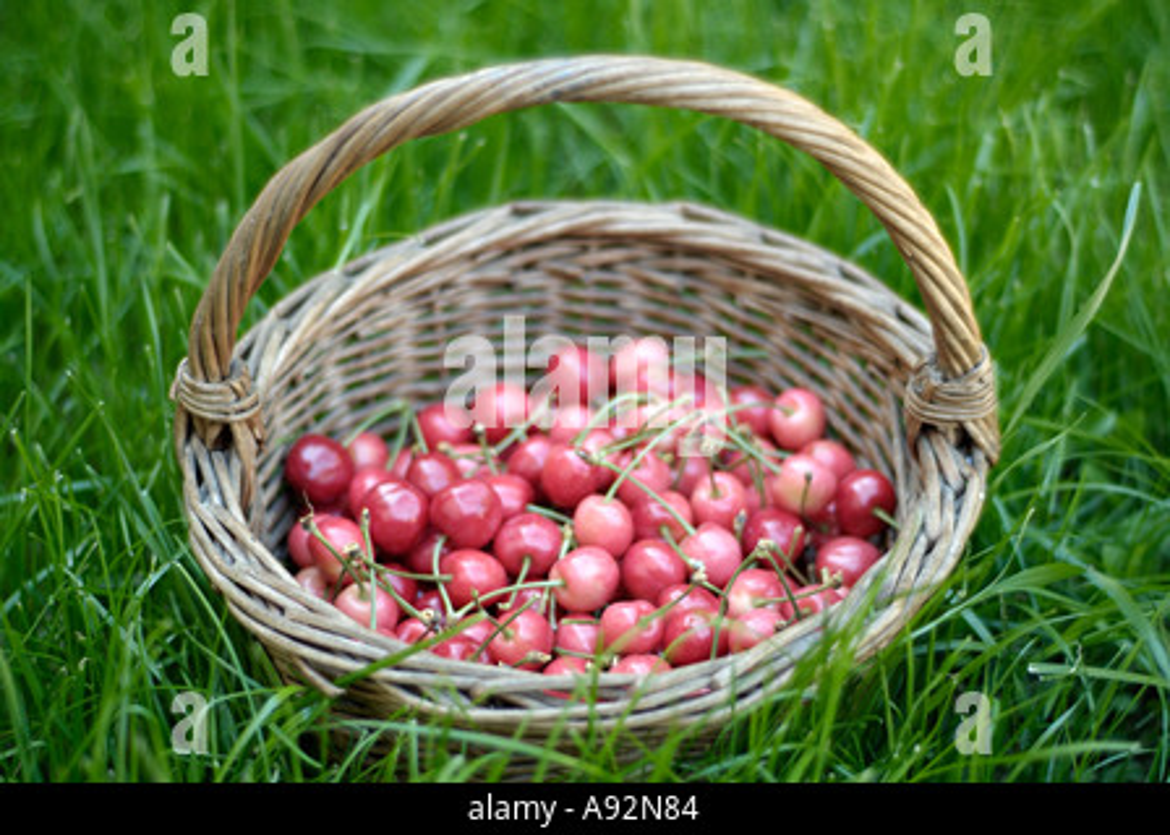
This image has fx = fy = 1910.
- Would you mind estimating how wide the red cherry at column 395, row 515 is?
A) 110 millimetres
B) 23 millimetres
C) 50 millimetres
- B
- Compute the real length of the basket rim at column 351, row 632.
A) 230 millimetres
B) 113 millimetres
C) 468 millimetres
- A
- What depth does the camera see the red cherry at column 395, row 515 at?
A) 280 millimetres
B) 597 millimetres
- B
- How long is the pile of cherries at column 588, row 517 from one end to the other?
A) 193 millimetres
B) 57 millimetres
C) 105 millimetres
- A
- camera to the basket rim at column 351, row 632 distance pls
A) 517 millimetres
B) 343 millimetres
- A
